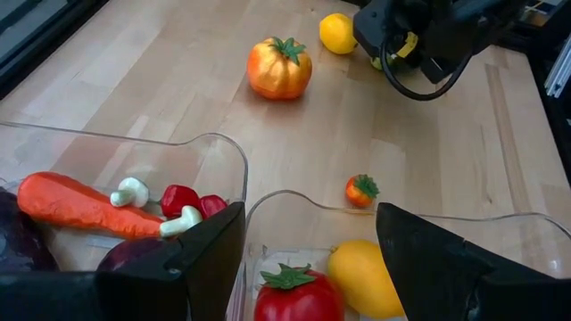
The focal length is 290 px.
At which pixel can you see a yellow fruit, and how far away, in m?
(365,276), 0.236 m

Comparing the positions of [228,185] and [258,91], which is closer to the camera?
[228,185]

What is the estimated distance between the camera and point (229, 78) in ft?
1.269

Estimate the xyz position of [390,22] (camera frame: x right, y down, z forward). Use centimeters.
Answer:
(11.0, -15.1, 30.8)

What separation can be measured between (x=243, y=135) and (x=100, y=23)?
0.276m

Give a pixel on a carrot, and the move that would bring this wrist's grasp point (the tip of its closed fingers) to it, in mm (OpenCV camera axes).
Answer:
(81, 207), offset (-187, 19, 136)

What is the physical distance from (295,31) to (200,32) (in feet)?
0.481

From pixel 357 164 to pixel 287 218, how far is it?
0.111m

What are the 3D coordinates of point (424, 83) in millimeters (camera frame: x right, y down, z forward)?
(207, -122, 437)

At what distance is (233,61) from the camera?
405mm

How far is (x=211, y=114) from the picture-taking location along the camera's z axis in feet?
1.160

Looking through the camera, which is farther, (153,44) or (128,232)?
(153,44)

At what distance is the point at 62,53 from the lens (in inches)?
14.47

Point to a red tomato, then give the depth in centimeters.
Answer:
(299, 294), 20.2 centimeters

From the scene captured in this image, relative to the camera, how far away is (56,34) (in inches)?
14.61

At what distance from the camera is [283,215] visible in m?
0.301

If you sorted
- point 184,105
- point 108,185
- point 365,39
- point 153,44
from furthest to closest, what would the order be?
1. point 153,44
2. point 184,105
3. point 365,39
4. point 108,185

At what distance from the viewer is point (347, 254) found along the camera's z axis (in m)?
0.247

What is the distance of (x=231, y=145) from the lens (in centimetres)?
33.5

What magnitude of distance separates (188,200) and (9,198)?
0.496 feet
